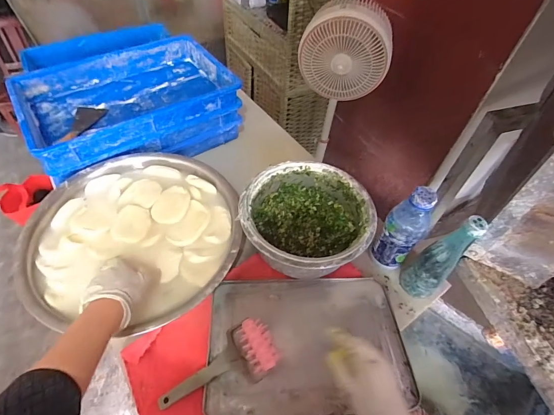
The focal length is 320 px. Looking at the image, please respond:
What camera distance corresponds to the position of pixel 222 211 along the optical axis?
62.4 centimetres

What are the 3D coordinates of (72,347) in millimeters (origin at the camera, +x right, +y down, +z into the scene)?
(-230, 157, 353)

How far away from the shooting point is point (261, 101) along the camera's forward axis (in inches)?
59.41

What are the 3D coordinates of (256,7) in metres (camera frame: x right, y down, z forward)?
(-0.088, -0.859, 1.343)

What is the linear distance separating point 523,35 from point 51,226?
43.65 inches

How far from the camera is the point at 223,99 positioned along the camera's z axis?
2.509 feet

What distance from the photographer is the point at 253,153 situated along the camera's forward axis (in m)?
1.008

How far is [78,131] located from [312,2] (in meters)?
0.853

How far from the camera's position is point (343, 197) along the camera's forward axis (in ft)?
2.235

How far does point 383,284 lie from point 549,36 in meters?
0.626

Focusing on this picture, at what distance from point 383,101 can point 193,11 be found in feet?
3.576

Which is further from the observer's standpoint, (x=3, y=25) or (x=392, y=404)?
(x=3, y=25)

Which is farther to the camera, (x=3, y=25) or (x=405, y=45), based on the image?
(x=3, y=25)

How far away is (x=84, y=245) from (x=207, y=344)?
11.09 inches

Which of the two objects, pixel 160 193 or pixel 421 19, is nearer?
pixel 160 193

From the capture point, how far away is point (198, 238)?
1.924 feet

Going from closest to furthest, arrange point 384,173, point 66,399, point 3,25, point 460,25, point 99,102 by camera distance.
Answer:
point 66,399 < point 99,102 < point 460,25 < point 384,173 < point 3,25

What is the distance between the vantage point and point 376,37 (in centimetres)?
80.7

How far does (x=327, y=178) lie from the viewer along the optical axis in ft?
2.230

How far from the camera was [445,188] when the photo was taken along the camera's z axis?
3.403 feet

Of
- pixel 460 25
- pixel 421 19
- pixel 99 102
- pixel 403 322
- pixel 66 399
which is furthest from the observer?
pixel 421 19

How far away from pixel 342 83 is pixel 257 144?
1.016 feet

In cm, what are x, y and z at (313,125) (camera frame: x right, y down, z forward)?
(17.5, -39.6, 151.1)
